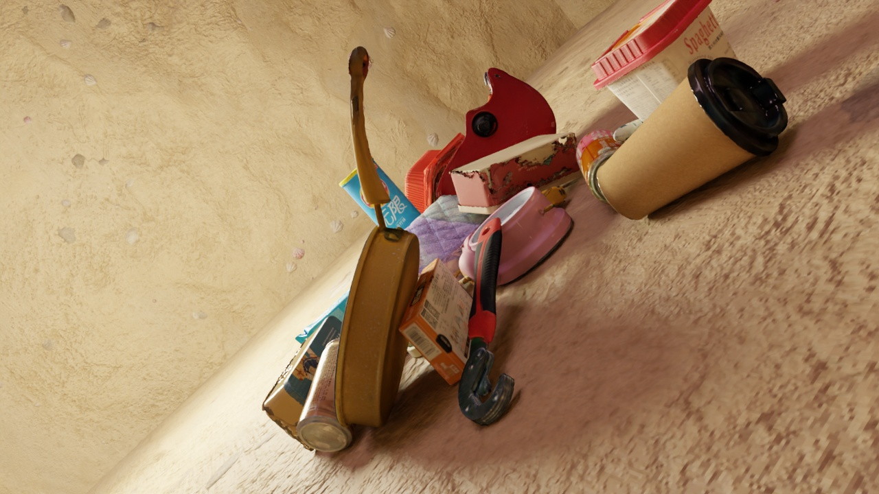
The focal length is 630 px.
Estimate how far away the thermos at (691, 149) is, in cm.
52.5
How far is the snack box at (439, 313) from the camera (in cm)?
63.8
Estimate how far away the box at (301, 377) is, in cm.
78.3
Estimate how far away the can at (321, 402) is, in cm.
68.5
